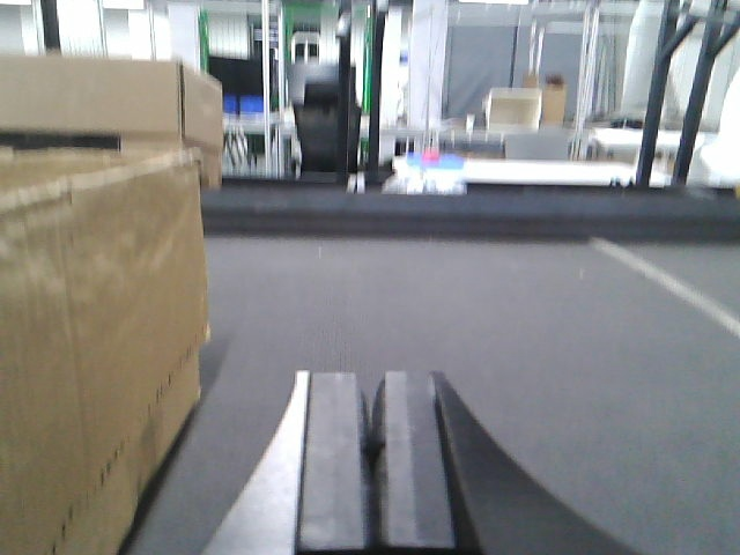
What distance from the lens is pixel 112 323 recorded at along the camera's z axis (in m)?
0.258

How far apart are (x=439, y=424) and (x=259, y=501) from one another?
32 mm

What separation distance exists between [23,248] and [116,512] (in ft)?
0.371

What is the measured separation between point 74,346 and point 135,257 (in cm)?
6.2

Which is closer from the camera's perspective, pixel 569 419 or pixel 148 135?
pixel 569 419

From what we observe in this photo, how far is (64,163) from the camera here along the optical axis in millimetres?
443

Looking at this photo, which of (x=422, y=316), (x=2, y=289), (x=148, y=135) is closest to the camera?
(x=2, y=289)

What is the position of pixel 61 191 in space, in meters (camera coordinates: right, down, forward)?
(-0.145, -0.032, 0.269)

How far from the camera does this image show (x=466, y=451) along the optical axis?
84 millimetres

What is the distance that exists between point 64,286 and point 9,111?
92.3cm

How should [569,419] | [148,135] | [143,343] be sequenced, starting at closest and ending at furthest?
[143,343] → [569,419] → [148,135]

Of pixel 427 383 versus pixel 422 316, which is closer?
pixel 427 383

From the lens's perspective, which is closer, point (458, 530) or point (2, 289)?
point (458, 530)

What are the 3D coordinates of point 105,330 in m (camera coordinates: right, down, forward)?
(-0.117, 0.031, 0.255)

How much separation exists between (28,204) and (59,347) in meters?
0.061

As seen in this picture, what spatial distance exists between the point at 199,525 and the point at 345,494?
0.239 m

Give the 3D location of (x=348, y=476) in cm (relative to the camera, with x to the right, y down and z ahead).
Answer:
(-0.3, 3.1, 8.2)

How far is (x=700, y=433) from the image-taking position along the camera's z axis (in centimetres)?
42.9

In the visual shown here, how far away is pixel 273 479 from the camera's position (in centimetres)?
7.9

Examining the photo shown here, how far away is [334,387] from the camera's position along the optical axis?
0.342 ft

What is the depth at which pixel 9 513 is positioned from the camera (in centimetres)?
22.3

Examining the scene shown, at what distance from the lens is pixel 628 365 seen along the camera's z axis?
1.773ft

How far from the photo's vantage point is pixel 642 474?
1.239 feet
